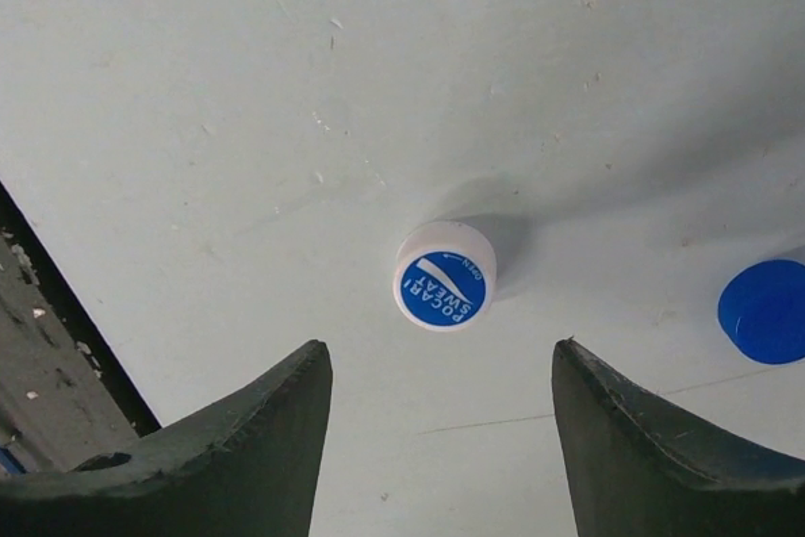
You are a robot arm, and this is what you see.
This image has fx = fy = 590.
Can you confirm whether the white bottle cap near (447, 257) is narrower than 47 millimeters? Yes
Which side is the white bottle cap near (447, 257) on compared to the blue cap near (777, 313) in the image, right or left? left
